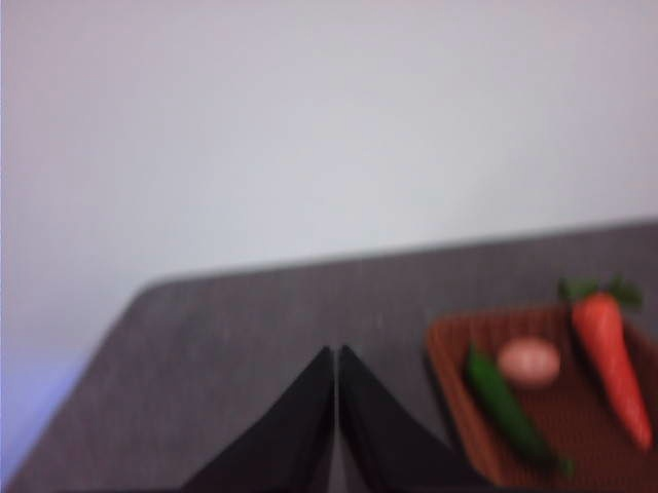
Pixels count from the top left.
Tell me how far into the scene the brown wicker basket at (577, 411) sits, measured from the camera. Write "skip" for anything that's not in the picture.

It's about 0.423 metres away.

What is the depth value of the point at (589, 386)?

0.447 metres from the camera.

